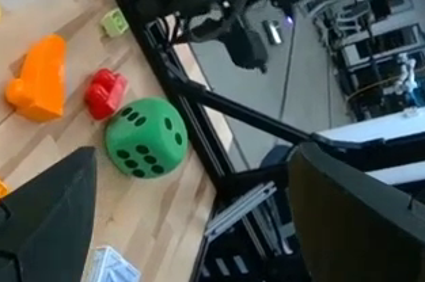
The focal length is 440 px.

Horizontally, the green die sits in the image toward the left.
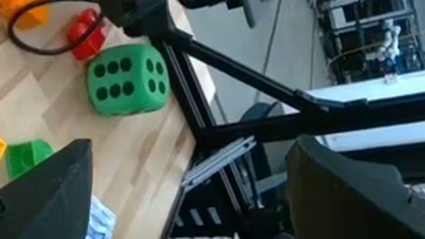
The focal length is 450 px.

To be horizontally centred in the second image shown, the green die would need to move right.
